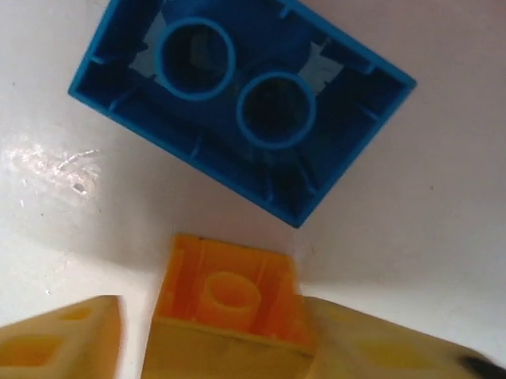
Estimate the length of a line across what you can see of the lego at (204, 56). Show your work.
Physical size ≈ 4.8 cm
Edges: (111, 1), (362, 149)
Apparent size = √((362 - 111)² + (149 - 1)²) = 291 px
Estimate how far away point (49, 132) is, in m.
0.093
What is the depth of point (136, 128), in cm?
6.8
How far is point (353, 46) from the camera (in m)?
0.061
